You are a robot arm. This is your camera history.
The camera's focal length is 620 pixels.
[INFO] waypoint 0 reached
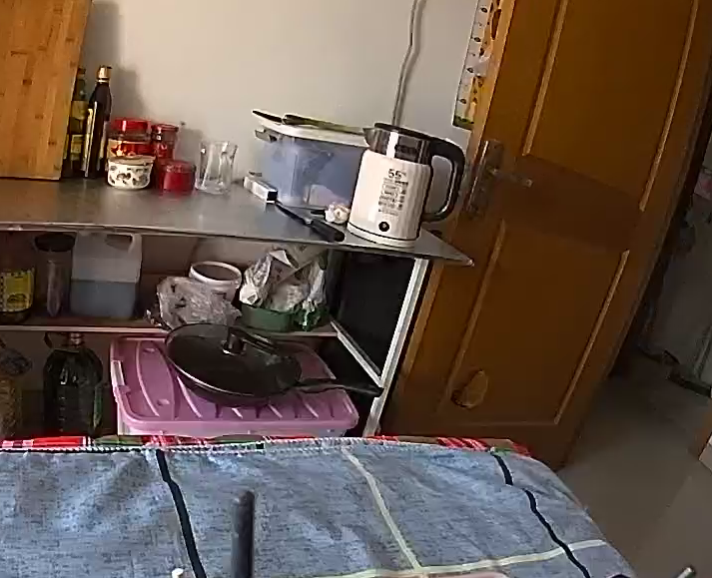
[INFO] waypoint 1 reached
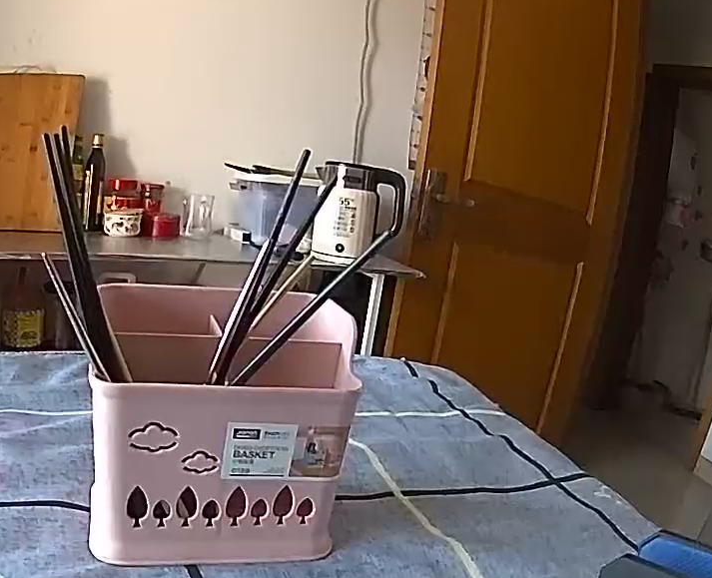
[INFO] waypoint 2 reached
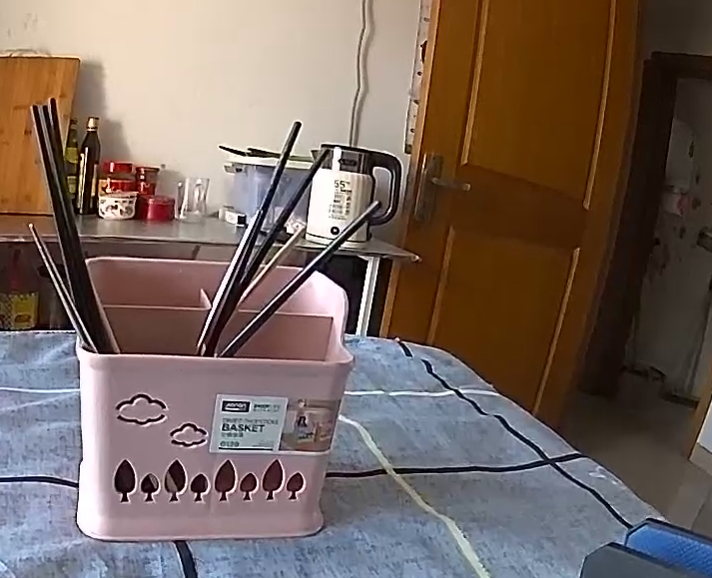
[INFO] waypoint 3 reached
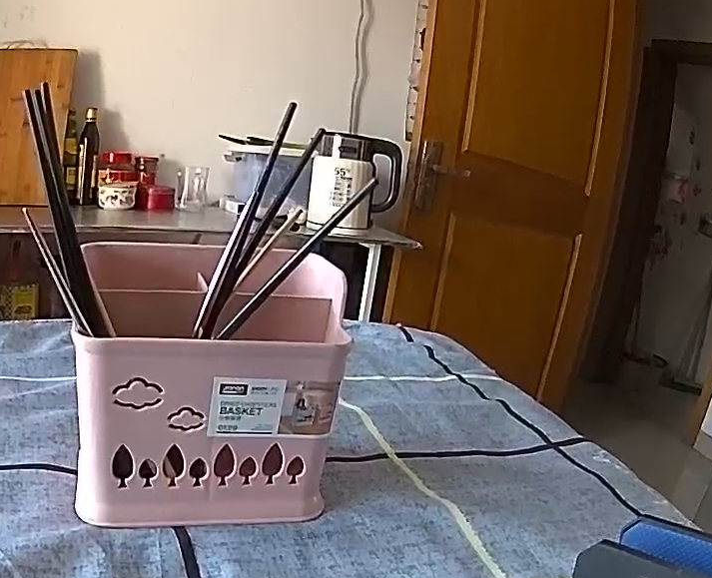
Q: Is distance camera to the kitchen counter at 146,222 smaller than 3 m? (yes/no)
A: yes
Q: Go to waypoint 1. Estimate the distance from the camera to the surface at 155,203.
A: about 1.62 m
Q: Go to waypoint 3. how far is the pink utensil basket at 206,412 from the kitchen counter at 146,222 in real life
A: about 1.09 m
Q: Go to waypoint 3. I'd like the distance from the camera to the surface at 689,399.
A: about 3.46 m
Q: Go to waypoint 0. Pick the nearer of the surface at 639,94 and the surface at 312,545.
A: the surface at 312,545
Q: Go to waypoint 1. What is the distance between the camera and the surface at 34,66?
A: about 1.43 m
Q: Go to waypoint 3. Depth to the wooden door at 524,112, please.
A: about 1.67 m
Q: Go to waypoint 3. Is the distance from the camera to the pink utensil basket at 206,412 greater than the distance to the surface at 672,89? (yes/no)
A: no
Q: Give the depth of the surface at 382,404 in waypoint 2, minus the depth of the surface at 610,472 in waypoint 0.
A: -1.62 m
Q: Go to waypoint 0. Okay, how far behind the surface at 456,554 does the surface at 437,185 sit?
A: about 0.82 m
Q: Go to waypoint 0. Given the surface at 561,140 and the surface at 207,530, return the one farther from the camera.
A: the surface at 561,140
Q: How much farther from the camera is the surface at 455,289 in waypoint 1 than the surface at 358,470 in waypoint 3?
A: 1.30 m
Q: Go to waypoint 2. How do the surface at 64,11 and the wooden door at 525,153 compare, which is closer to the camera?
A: the surface at 64,11
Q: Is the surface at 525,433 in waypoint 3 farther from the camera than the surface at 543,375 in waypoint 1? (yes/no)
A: no
